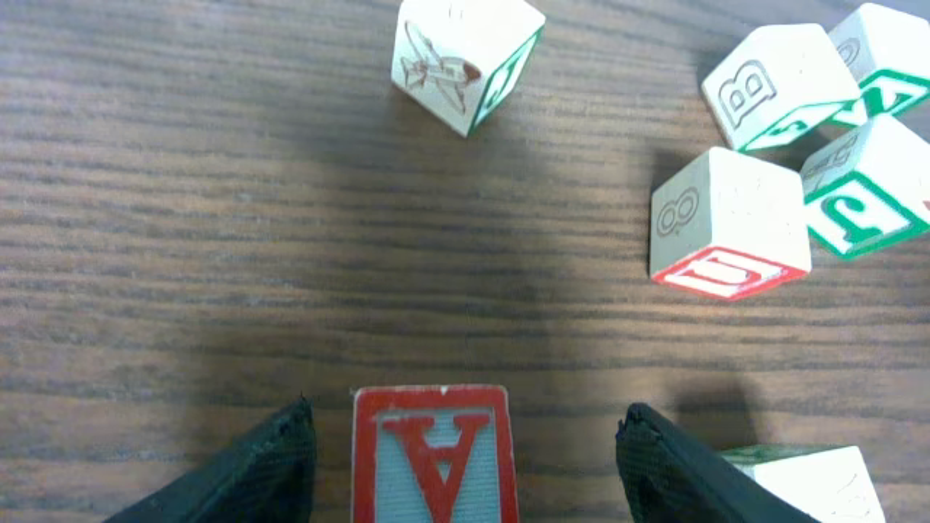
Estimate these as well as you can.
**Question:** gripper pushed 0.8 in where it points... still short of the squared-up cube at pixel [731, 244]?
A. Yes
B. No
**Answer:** A

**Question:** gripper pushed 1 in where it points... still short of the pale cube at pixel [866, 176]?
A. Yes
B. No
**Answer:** A

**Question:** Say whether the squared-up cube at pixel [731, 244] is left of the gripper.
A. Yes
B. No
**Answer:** B

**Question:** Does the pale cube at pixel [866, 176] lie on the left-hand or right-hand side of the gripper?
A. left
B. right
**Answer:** B

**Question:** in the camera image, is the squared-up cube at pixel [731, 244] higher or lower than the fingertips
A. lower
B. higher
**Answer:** B

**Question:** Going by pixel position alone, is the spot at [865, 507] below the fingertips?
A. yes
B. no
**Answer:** A

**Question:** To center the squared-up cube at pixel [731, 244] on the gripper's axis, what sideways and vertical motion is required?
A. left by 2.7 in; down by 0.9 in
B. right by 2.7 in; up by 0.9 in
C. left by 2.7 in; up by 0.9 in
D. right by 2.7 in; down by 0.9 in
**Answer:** B

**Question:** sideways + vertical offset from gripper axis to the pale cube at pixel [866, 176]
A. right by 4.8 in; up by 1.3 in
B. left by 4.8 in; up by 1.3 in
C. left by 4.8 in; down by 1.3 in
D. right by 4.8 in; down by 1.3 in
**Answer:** A

